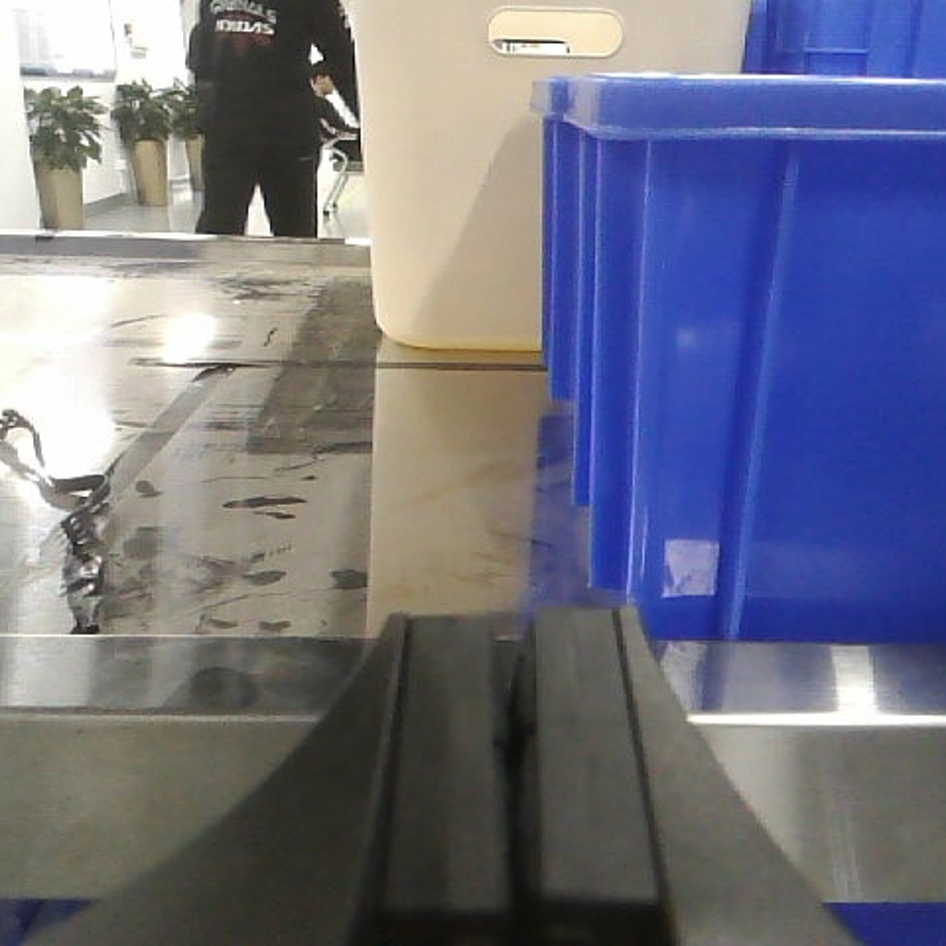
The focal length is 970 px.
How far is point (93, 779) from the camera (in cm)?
24.5
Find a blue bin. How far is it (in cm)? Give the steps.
Location: (872, 326)
Edges: (862, 81), (862, 641)
Apparent size = 641 - 81 = 560 px
Physical size ≈ 15.7 cm
Distance = focal length × physical size / apparent size = 970 × 15.7 / 560 = 27.2 cm
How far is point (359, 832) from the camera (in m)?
0.075
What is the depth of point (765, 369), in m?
0.255
